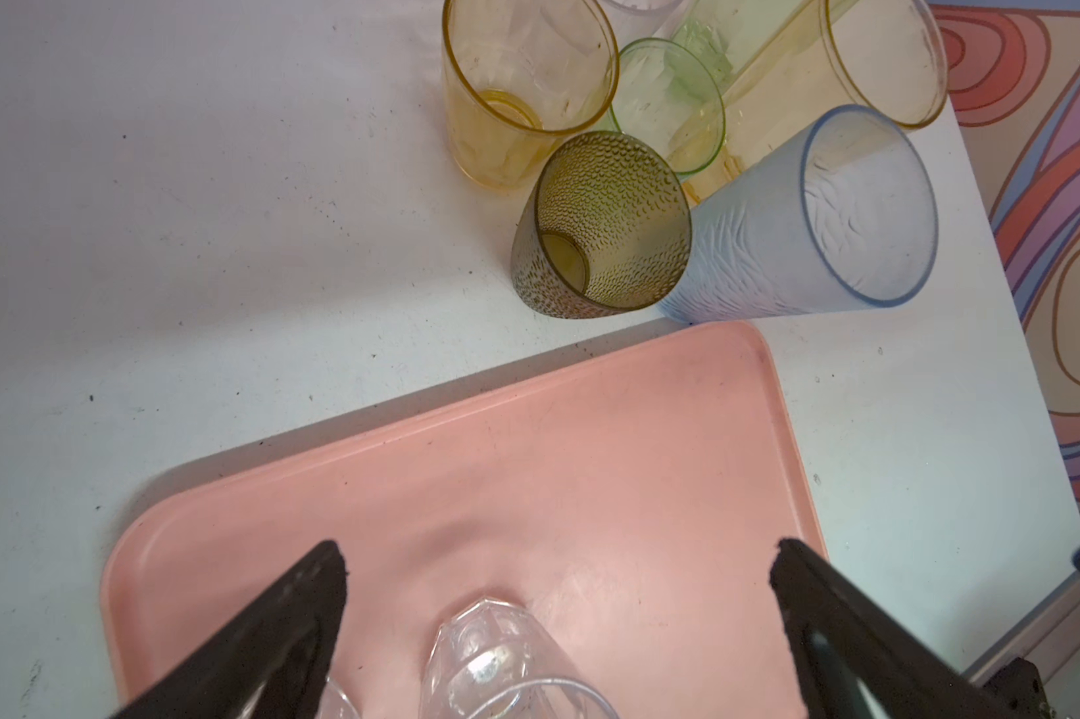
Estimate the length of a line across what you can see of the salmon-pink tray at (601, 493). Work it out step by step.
Actual span ≈ 39.3 cm
Edges: (137, 520), (816, 520)
Span in the image = 816 - 137 = 679 px
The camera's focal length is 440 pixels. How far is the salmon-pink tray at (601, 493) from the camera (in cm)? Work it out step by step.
Depth = focal length * actual span / span in the image = 440 * 39.3 / 679 = 25.5 cm
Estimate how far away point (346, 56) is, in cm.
26.0
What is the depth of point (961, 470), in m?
0.385
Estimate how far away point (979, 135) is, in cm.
49.0
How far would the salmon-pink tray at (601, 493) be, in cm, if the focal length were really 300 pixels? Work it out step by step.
Depth = focal length * actual span / span in the image = 300 * 39.3 / 679 = 17.4 cm
